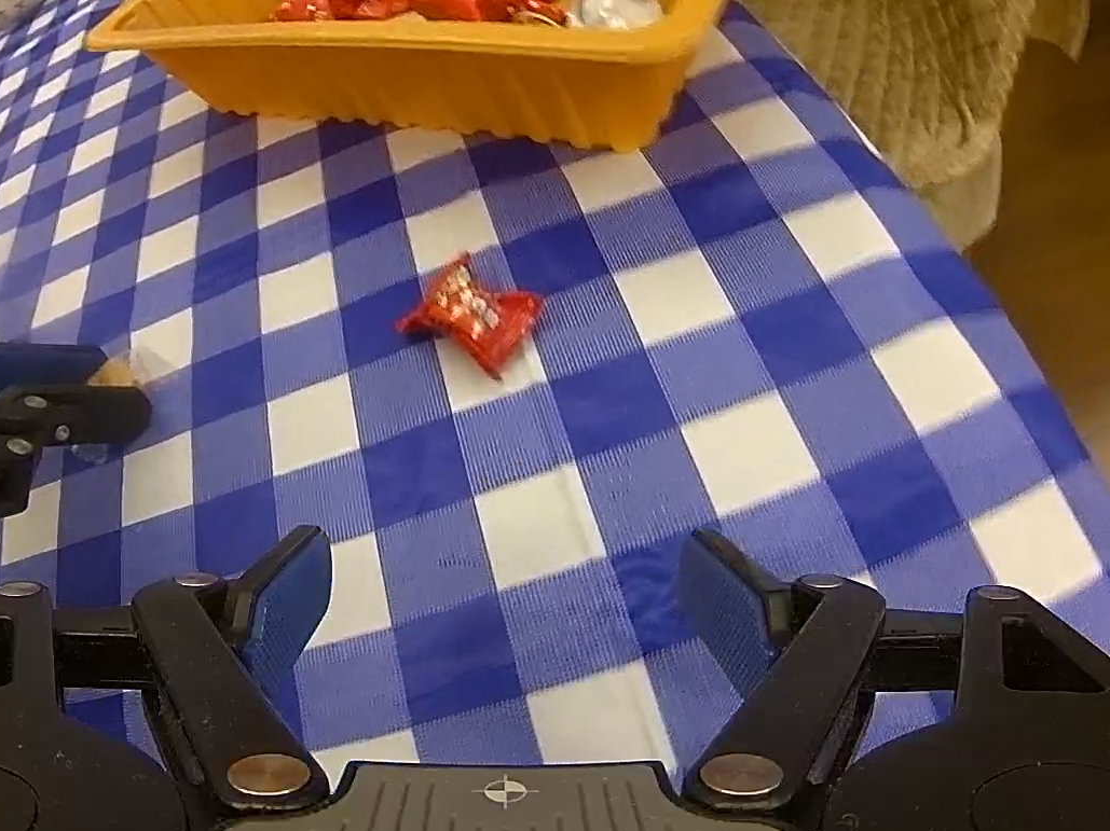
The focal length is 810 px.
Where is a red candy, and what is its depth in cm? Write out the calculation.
Pixel: (484, 320)
Endpoints: (429, 289), (520, 344)
Size in pixels = √((520 − 429)² + (344 − 289)²) = 106 px
Real size ≈ 3.1 cm
Distance = focal length × real size / size in pixels = 810 × 3.1 / 106 = 23.7 cm
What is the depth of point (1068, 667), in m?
0.07
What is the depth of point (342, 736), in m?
0.18
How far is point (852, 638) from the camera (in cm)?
7.8
